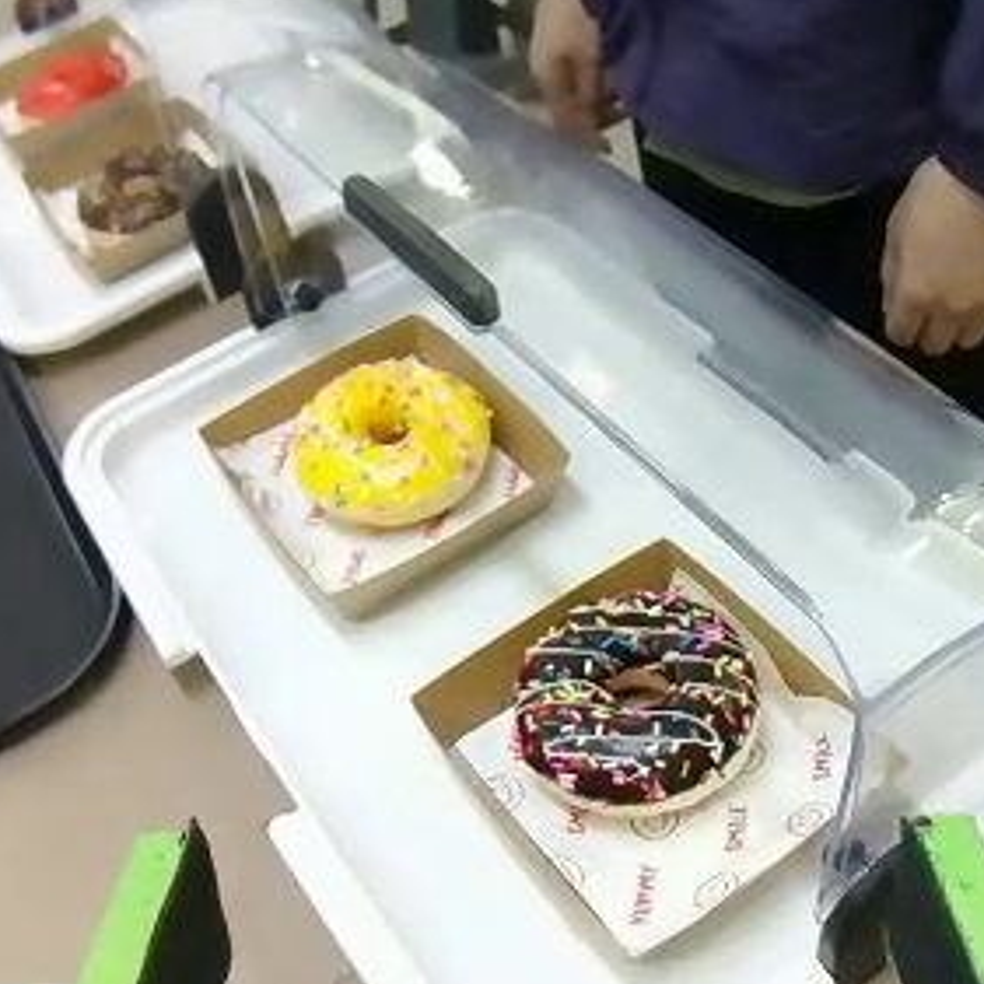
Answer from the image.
Width across the yellow donut @ (x=393, y=442), please.
9.1 cm
